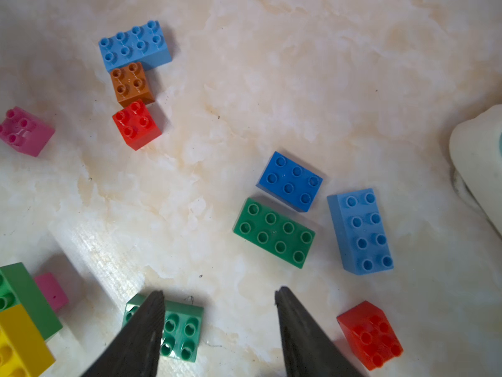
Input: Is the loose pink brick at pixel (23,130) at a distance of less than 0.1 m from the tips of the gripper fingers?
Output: Nope.
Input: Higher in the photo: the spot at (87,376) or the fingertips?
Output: The fingertips.
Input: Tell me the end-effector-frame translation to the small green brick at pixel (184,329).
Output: 0.031 m left, then 0.087 m down, then 0.042 m forward.
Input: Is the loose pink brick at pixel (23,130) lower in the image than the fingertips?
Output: Nope.
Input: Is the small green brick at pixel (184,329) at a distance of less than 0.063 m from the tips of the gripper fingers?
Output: Nope.
